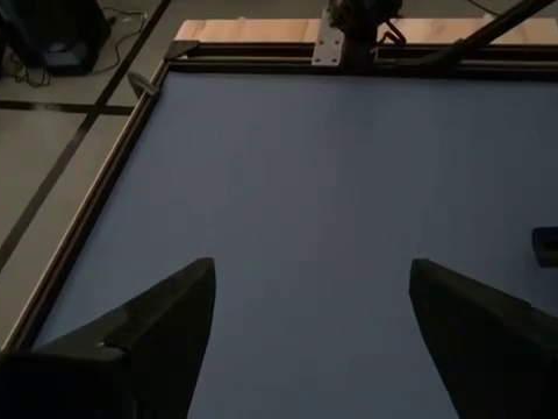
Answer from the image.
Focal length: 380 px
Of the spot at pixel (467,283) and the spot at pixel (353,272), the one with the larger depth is the spot at pixel (353,272).
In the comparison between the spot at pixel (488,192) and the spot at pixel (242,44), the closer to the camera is the spot at pixel (488,192).
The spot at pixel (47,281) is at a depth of 509 millimetres.
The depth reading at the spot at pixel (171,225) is 550 millimetres.
